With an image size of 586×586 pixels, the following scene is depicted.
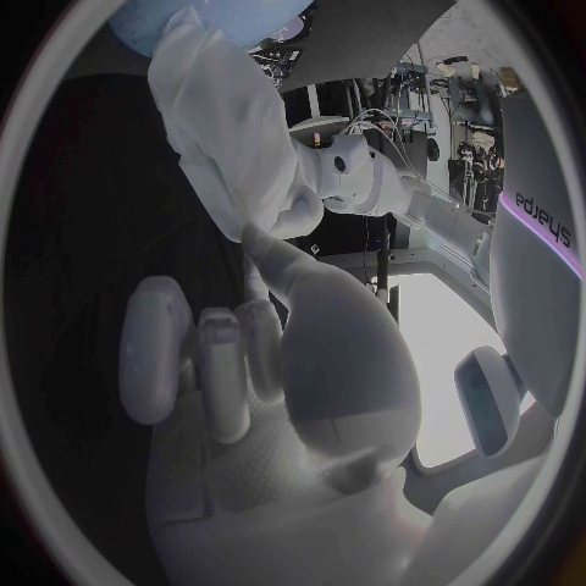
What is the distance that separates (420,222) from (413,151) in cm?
111.9

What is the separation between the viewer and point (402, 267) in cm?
235.6

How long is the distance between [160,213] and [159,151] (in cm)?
20.0

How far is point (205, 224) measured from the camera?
723 mm

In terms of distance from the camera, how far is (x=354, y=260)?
8.928ft

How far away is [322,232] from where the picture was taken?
111.06 inches

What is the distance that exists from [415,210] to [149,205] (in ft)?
2.768

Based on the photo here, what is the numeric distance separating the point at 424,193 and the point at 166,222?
85.6cm

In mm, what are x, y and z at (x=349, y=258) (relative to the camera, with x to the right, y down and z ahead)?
(1100, -492, 2797)

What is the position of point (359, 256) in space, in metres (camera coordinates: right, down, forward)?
(1.288, -0.515, 2.785)

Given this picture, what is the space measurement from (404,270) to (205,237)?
2.814 metres

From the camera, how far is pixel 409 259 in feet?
7.953

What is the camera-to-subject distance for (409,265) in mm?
2348

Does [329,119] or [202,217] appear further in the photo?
[329,119]

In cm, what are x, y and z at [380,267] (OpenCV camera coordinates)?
(37.1, -7.9, 59.9)

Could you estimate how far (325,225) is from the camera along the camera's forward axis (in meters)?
2.748

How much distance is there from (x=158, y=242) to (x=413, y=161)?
1721 mm

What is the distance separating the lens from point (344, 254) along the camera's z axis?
2.898 meters

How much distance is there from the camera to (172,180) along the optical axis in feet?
1.650
